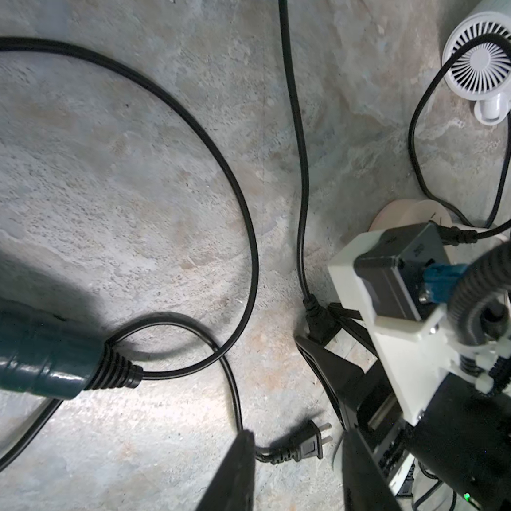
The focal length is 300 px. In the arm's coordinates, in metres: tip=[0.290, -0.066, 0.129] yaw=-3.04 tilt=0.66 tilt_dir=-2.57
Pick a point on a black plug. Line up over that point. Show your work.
Black plug: pixel (322, 324)
Where the gripper would land: (193, 325)
Offset right in the image ≈ 0.101 m
Offset up in the image ≈ -0.018 m
Image right, in the arm's axes = (cos(yaw), sin(yaw)) = (cos(-3.04), sin(-3.04)) = (-0.995, -0.101)
Image up, in the arm's axes = (-sin(yaw), cos(yaw)) = (0.101, -0.995)
Move = offset right × image right + offset up × image up = 0.101 × (-0.995, -0.101) + (-0.018) × (0.101, -0.995) = (-0.102, 0.008) m
Goal = tip + move = (0.290, -0.066) + (-0.102, 0.008) = (0.188, -0.058) m
Distance to move = √((-0.102)² + 0.008²) = 0.102 m
Lined up before the move (within 0.02 m)? 0.102 ≥ 0.02, so no
